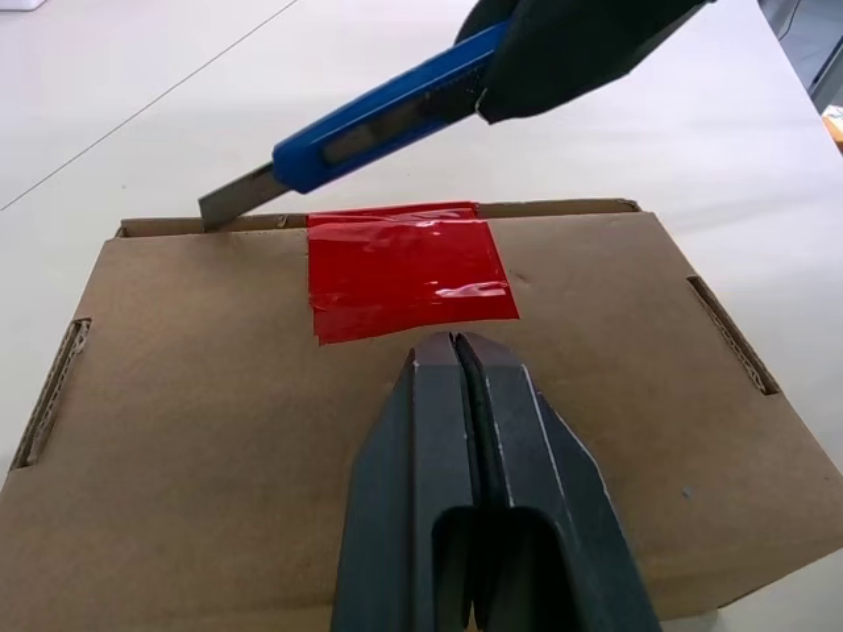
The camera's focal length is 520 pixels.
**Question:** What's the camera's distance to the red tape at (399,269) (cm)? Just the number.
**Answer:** 13.6

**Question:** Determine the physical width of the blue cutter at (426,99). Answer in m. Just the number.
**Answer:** 0.014

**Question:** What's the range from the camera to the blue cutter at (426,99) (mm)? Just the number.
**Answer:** 118

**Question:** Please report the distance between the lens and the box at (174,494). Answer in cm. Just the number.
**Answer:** 8.8

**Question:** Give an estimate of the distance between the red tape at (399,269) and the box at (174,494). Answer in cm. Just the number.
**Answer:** 7.4

